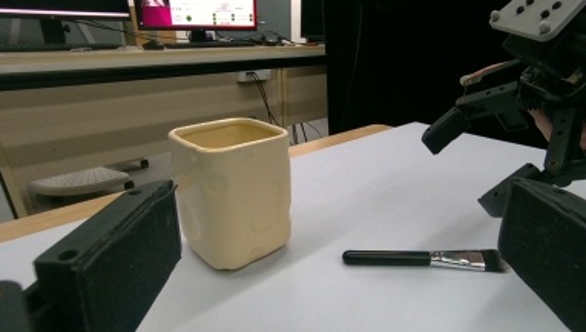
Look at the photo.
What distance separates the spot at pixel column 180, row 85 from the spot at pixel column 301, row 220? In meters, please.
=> 1.258m
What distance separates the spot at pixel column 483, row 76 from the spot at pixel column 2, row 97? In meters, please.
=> 1.389m
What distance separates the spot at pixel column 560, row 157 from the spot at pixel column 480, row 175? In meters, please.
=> 0.280m
